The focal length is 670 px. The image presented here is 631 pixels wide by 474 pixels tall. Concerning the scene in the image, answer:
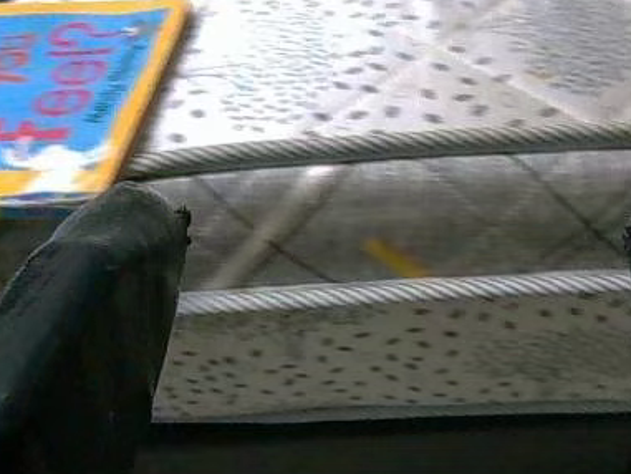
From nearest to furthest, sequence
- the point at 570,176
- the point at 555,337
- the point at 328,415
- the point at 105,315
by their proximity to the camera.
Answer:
the point at 105,315 < the point at 570,176 < the point at 555,337 < the point at 328,415

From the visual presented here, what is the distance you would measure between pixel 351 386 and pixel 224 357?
77 mm

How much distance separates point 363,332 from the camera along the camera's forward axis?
35.0 centimetres

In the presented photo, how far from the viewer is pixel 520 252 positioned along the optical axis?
11.96 inches

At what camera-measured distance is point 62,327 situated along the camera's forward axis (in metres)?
0.065

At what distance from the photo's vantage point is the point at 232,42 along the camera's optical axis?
1.223 feet

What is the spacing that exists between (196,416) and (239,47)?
23.0 centimetres

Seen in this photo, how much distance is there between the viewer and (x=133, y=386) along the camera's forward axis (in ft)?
0.263

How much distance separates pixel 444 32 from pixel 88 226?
30.8cm

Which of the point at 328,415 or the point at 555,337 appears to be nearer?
the point at 555,337

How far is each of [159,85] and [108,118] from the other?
0.041m

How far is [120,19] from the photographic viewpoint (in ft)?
1.277

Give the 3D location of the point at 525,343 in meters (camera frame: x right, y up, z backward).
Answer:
(0.112, -0.056, -0.355)

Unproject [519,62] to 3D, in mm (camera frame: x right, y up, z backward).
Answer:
(103, 88, -328)

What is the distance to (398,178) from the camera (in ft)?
0.979

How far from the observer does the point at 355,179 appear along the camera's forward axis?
0.987 feet

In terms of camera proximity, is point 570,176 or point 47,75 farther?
point 47,75

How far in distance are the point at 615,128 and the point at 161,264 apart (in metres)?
0.257

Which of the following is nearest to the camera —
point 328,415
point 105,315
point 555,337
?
point 105,315

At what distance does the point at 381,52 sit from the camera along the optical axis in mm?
348

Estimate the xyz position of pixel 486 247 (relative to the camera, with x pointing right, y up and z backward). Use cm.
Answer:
(7.8, -0.5, -30.5)

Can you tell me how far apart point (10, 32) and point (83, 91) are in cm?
8.8

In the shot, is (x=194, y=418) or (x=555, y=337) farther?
(x=194, y=418)
